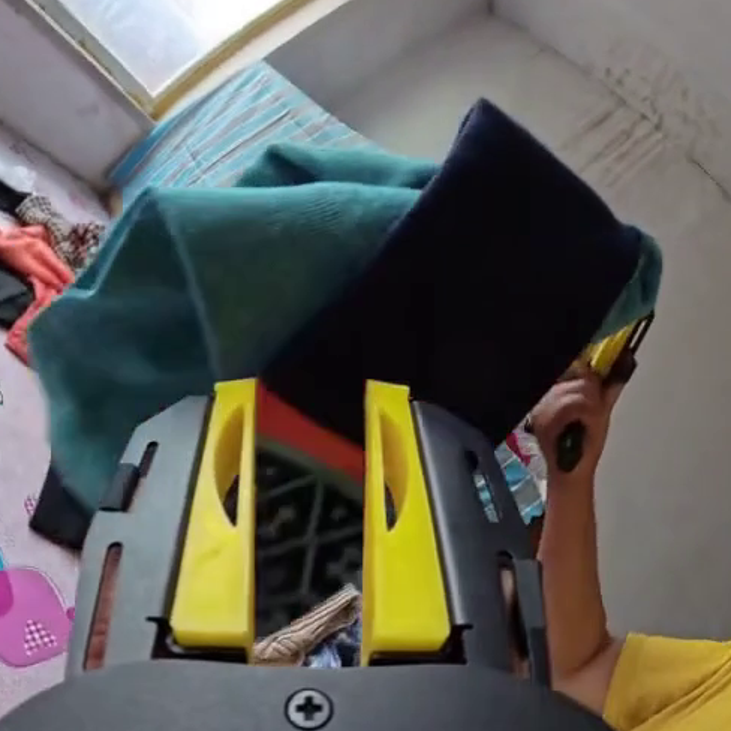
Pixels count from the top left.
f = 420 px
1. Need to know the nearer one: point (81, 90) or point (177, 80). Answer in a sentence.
Of point (81, 90) and point (177, 80), the shallower in depth is point (81, 90).
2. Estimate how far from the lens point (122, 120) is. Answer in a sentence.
From the lens, point (122, 120) is about 1.54 m away.
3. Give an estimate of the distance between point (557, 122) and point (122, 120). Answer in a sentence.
The 3D distance between point (557, 122) and point (122, 120) comes to 2.24 m.
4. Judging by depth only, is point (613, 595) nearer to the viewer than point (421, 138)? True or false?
True
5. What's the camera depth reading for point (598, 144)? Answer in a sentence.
In this image, the depth of point (598, 144) is roughly 1.99 m.
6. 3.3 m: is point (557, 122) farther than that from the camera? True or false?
False
